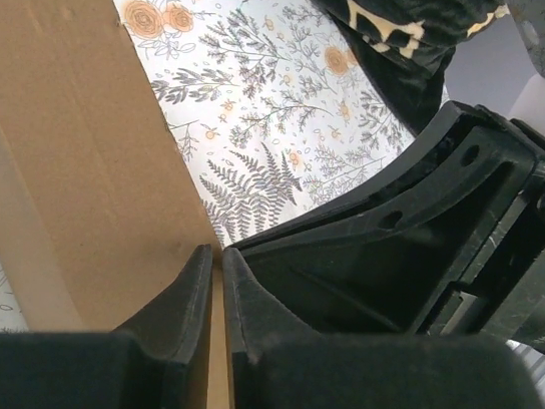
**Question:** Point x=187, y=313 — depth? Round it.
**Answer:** Around 3 in.

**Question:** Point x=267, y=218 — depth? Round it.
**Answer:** Around 18 in.

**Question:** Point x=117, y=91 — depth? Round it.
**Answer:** Around 6 in.

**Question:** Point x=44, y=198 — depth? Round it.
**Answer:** Around 6 in.

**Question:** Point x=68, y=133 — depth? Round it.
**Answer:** Around 6 in.

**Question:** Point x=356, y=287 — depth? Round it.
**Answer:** Around 7 in.

